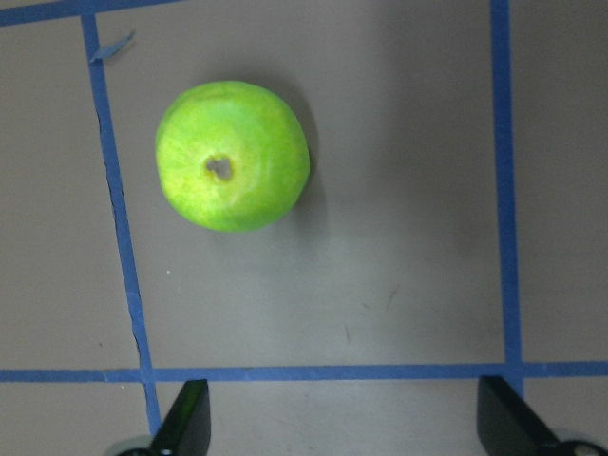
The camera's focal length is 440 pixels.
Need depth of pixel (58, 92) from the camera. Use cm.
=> Around 27.3 cm.
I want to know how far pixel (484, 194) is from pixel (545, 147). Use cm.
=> About 4.1 cm.
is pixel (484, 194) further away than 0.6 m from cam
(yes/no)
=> no
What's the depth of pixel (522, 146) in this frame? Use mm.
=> Around 247 mm.
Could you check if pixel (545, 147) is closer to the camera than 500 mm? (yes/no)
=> yes
